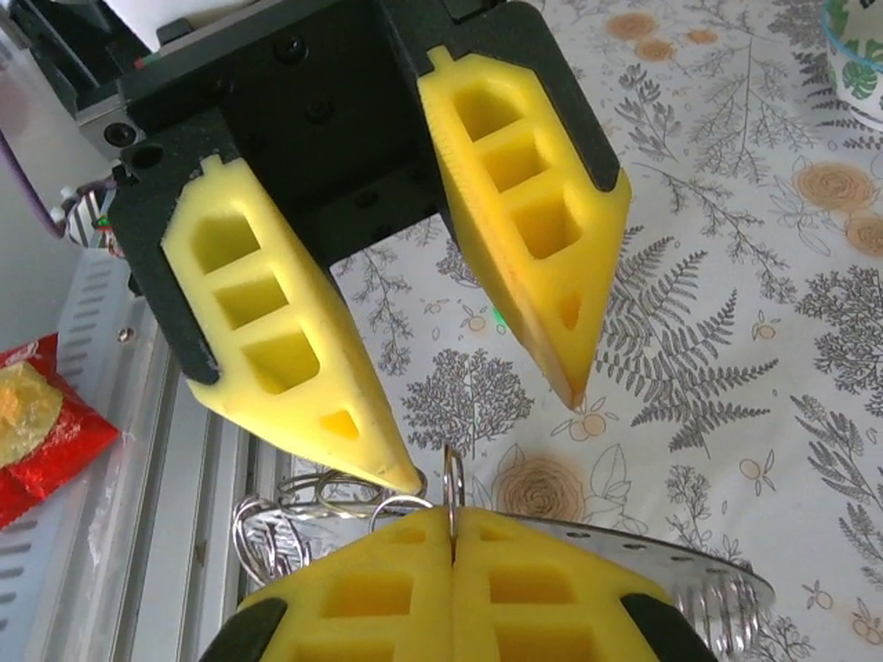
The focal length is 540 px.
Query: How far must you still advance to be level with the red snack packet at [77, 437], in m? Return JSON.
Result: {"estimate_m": 0.150}
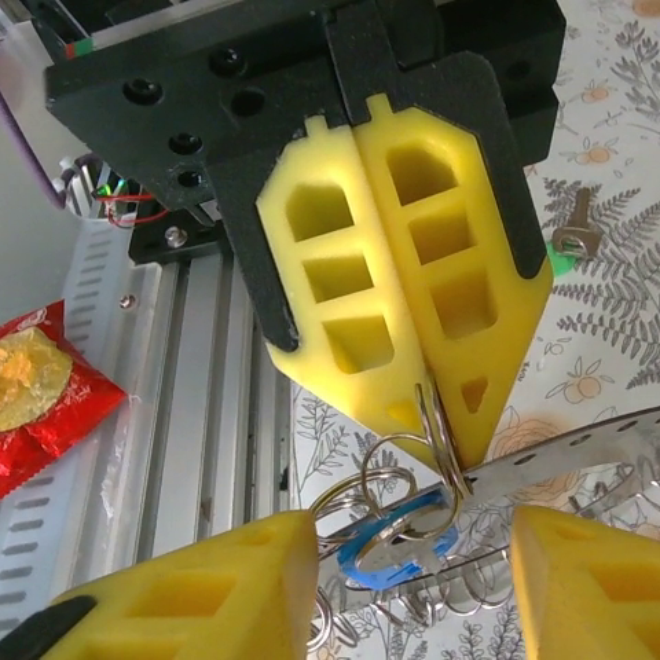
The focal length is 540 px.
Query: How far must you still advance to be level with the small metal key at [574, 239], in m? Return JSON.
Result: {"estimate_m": 0.214}
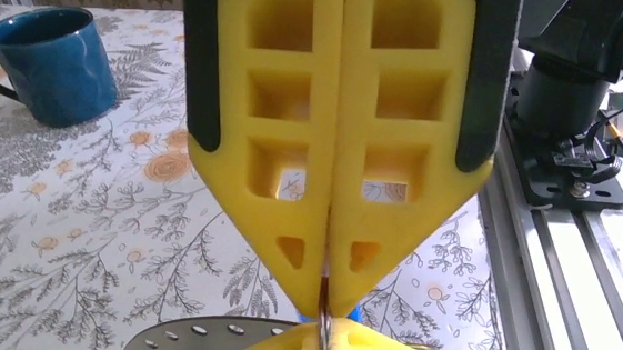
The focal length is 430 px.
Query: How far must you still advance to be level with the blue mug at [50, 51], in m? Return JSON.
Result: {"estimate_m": 0.303}
